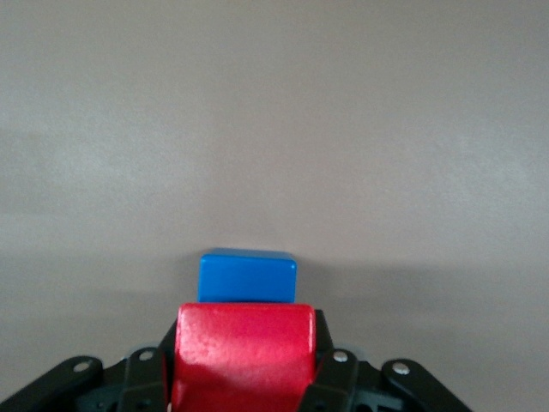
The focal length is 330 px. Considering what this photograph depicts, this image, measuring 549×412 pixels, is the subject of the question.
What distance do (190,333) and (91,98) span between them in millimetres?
175

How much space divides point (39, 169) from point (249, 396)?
19.4 centimetres

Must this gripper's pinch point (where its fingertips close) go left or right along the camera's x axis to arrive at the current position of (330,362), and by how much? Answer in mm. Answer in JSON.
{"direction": "right", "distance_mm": 29}

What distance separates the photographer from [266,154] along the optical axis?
0.22 metres

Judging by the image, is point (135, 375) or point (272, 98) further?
point (272, 98)

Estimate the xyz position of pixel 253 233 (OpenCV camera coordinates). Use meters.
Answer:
(-0.015, 0.017, 0.218)

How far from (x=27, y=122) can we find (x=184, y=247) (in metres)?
0.13

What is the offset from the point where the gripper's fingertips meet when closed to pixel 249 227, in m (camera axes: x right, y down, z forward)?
(-0.007, -0.046, 0.055)

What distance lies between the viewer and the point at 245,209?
0.717ft

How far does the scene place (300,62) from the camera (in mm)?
223

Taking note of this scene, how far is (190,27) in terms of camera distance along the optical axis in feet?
0.72

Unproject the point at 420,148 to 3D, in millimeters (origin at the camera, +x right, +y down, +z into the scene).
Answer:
(98, -41, 226)

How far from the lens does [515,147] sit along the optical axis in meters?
0.23

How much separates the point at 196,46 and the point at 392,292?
21.0cm

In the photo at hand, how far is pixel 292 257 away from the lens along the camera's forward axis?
219 mm

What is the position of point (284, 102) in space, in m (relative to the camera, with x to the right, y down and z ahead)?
(0.005, -0.070, 0.222)

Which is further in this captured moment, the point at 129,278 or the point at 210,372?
the point at 129,278

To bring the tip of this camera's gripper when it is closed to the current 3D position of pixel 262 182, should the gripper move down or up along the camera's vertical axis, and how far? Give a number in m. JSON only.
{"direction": "up", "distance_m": 0.076}

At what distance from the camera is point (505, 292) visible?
22.6cm

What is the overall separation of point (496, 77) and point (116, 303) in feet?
0.98

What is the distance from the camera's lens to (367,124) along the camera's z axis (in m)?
0.22

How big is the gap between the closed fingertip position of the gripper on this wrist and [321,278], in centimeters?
7.0

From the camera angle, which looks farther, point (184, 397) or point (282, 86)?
point (282, 86)

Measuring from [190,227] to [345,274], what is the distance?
107mm

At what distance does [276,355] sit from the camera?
12.2 cm
